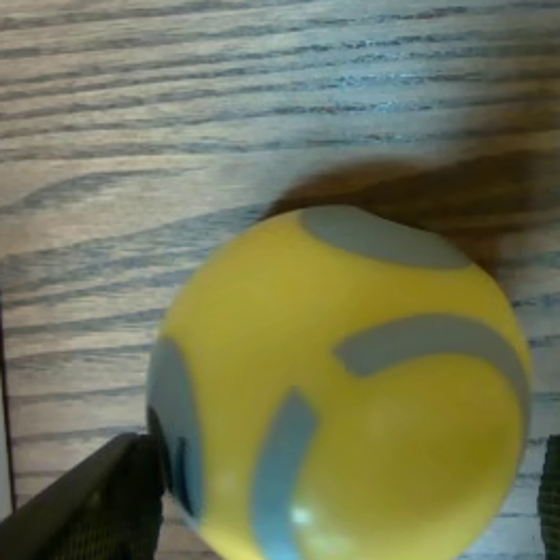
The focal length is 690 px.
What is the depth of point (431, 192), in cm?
13.0
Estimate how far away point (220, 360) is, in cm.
9.4
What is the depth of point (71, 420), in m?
0.16
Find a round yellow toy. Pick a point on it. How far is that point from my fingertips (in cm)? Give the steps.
Where the fingertips would meet: at (337, 474), depth ≈ 9.5 cm
Round yellow toy: at (337, 382), depth ≈ 8.8 cm
Ahead = object depth - fingertip depth = 8.8 - 9.5 = -0.7 cm
Right of the fingertips ≈ 0.0 cm
Down from the fingertips ≈ -1.4 cm
Straight-line distance = √(ahead² + right² + down²) = √((-0.7)² + 0.0² + (-1.4)²) = 1.6 cm
